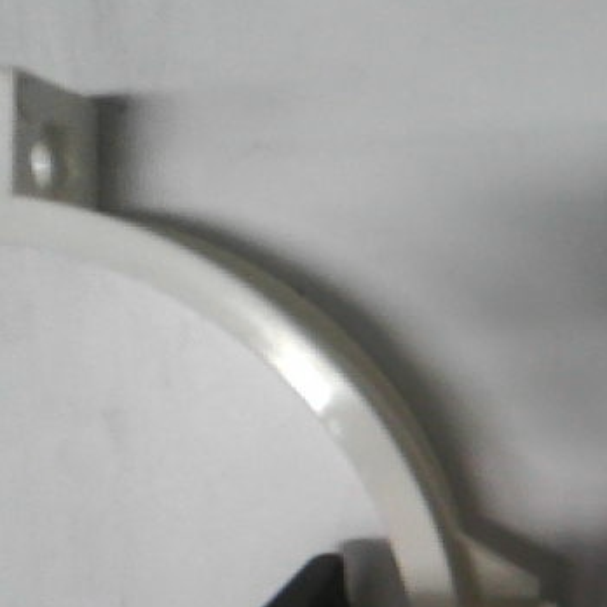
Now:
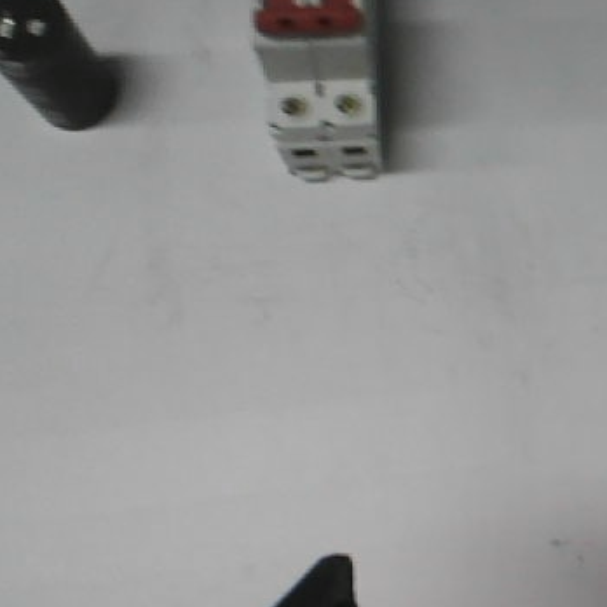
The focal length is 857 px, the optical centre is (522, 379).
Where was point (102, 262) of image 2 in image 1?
out of view
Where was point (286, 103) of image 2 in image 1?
out of view
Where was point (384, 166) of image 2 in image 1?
out of view
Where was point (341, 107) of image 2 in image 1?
out of view
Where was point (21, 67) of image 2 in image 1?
out of view
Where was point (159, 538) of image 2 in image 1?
out of view
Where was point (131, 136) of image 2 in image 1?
out of view
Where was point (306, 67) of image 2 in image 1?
out of view
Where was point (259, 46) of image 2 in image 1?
out of view
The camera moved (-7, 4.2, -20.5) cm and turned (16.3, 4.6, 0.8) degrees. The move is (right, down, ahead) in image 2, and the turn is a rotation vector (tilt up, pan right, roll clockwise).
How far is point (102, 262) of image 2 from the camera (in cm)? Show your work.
Match in image 1: out of view, so can't triangulate
Estimated depth ≈ 31.5 cm
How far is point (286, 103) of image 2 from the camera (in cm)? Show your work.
Match in image 1: out of view, so can't triangulate
Estimated depth ≈ 28.8 cm
